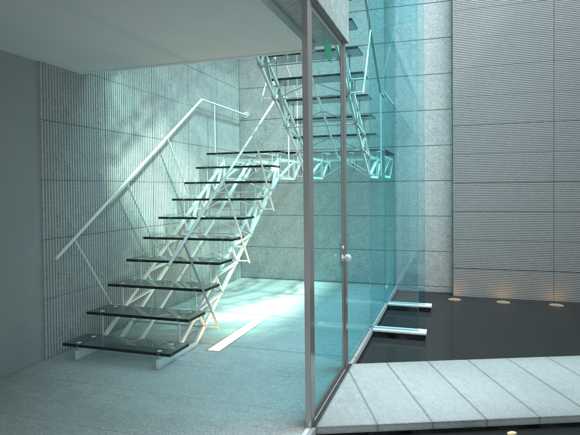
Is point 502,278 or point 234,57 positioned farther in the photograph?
point 502,278

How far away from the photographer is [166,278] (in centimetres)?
480

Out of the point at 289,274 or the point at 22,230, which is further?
the point at 289,274

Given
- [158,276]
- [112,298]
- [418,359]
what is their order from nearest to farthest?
[418,359] → [112,298] → [158,276]

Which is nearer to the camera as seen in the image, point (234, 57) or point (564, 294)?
point (234, 57)

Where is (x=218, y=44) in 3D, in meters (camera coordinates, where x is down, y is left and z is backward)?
(-0.93, 0.43, -3.00)

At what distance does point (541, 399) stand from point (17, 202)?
3281mm

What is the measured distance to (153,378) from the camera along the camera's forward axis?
302cm

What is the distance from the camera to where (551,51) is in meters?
5.16

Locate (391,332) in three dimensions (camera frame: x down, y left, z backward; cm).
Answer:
(105, -80, -398)

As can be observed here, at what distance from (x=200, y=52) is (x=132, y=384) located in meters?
2.06

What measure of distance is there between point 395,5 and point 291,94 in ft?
7.89

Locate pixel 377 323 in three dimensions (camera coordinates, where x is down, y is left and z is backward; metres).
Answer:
(1.00, -0.71, -4.07)

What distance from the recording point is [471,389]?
281 cm

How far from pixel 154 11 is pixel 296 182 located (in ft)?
12.9

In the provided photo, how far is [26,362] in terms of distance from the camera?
3.25m

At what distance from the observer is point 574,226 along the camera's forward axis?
5.13 m

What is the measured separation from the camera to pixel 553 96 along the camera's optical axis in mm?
5164

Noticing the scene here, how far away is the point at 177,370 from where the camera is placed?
3.15 m

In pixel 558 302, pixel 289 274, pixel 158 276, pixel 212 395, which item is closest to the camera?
pixel 212 395

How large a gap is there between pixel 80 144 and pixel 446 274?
408cm

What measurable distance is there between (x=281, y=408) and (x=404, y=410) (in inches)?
24.7

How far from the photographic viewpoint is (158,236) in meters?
4.28
